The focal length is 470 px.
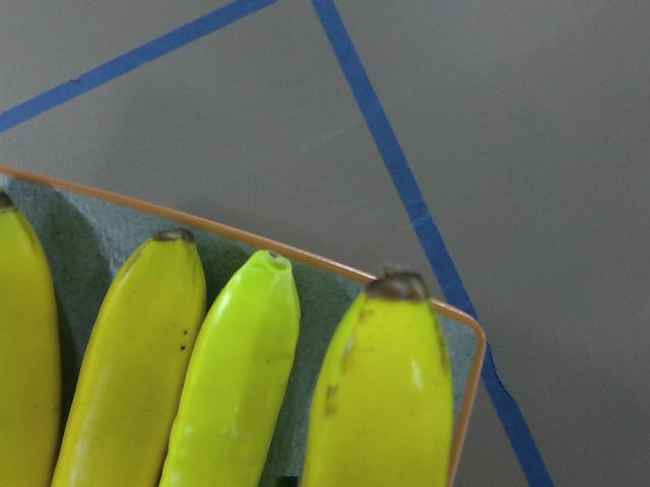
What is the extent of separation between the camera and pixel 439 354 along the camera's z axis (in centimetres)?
12.5

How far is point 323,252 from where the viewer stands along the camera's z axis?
0.23 meters

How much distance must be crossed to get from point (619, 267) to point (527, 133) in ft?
0.24

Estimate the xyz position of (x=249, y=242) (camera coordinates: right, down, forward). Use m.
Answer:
(-0.028, -0.001, 0.175)

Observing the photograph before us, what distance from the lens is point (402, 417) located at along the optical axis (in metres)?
0.12

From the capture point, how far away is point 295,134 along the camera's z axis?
236mm

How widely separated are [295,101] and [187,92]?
0.186 feet

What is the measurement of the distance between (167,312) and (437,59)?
173 millimetres

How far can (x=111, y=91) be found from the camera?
9.76 inches

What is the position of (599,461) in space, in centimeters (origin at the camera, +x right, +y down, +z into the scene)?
(12.3, 9.7, 21.0)

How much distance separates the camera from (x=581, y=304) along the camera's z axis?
216 mm

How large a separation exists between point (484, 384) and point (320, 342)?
8.9 cm

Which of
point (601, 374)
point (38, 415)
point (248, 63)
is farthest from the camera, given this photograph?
point (248, 63)

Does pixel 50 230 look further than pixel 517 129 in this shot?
No

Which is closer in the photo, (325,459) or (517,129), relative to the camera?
(325,459)

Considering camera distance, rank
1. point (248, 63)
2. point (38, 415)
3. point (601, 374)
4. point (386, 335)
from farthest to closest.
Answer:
point (248, 63), point (601, 374), point (38, 415), point (386, 335)

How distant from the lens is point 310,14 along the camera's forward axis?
0.24 m

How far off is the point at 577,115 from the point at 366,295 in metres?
0.17

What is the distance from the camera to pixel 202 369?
15.6 centimetres

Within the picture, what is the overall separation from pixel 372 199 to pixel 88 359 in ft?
0.46

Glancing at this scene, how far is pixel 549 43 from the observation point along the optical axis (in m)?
0.23

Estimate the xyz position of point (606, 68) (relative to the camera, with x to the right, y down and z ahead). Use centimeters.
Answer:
(13.4, -8.4, 22.3)

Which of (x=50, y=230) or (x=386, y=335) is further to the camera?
(x=50, y=230)
